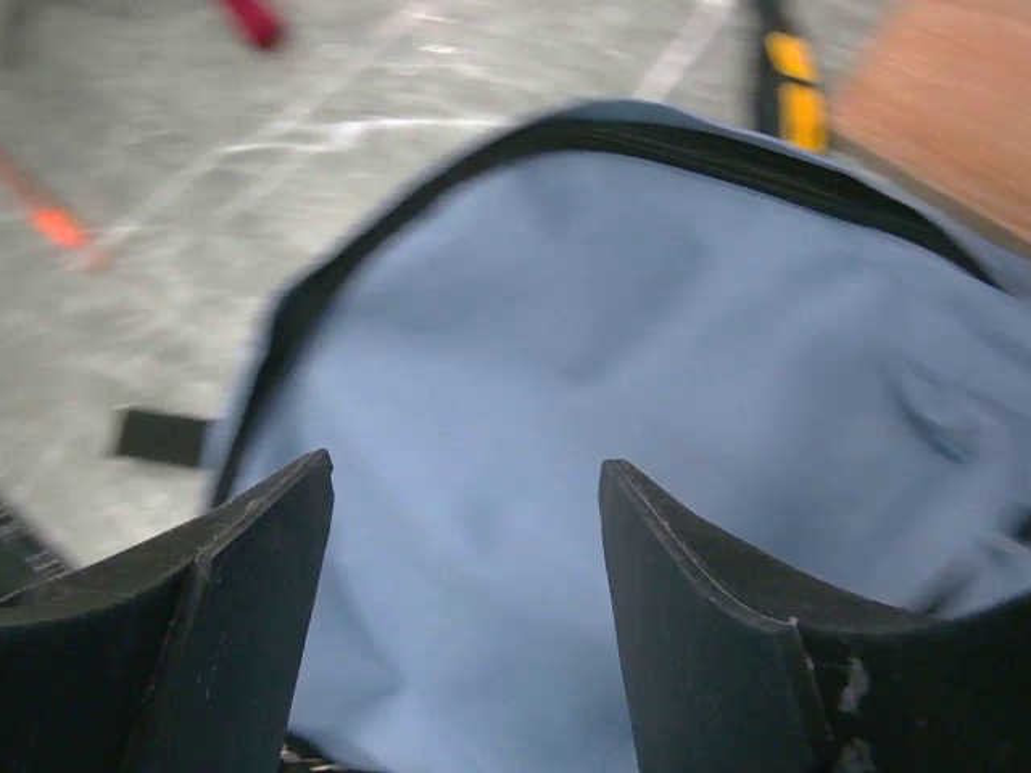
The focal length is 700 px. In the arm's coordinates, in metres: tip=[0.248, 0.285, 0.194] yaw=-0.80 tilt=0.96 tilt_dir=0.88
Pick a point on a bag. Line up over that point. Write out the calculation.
Bag: pixel (645, 293)
Going straight down, the gripper lands at: (517, 458)
Error right in the picture ≈ 0.044 m
Error up in the picture ≈ 0.057 m
Picture right, in the arm's axes = (cos(yaw), sin(yaw)) = (cos(-0.80), sin(-0.80)) = (0.697, -0.717)
Picture up, in the arm's axes = (-sin(yaw), cos(yaw)) = (0.717, 0.697)
Move = error right · picture right + error up · picture up = 0.044 · (0.697, -0.717) + 0.057 · (0.717, 0.697) = (0.072, 0.008) m
New position = tip + move = (0.248, 0.285) + (0.072, 0.008) = (0.320, 0.293) m
Distance to move = √(0.072² + 0.008²) = 0.072 m
Already lined up (within 0.02 m)? 0.072 ≥ 0.02, so no
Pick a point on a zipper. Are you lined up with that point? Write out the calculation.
Zipper: pixel (720, 157)
Going straight down, the gripper lands at: (517, 458)
Error right in the picture ≈ 0.070 m
Error up in the picture ≈ 0.102 m
Picture right, in the arm's axes = (cos(yaw), sin(yaw)) = (cos(-0.80), sin(-0.80)) = (0.697, -0.717)
Picture up, in the arm's axes = (-sin(yaw), cos(yaw)) = (0.717, 0.697)
Move = error right · picture right + error up · picture up = 0.070 · (0.697, -0.717) + 0.102 · (0.717, 0.697) = (0.122, 0.021) m
New position = tip + move = (0.248, 0.285) + (0.122, 0.021) = (0.370, 0.306) m
Distance to move = √(0.122² + 0.021²) = 0.124 m
Lined up (within 0.02 m)? 0.124 ≥ 0.02, so no
